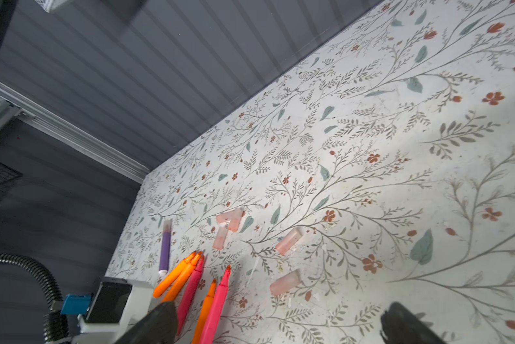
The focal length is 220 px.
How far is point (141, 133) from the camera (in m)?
0.732
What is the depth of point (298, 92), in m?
0.459
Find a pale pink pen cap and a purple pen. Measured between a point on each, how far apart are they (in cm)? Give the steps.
Pale pink pen cap: pixel (295, 234), depth ≈ 29.1 cm
Purple pen: pixel (163, 270), depth ≈ 44.0 cm
Gap in the image plane ≈ 27.3 cm
Depth gap = 44.0 - 29.1 = 14.9 cm
Straight-line distance = √(gap in the image plane² + depth gap²) = √(27.3² + 14.9²) = 31.1 cm
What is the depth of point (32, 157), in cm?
62.1
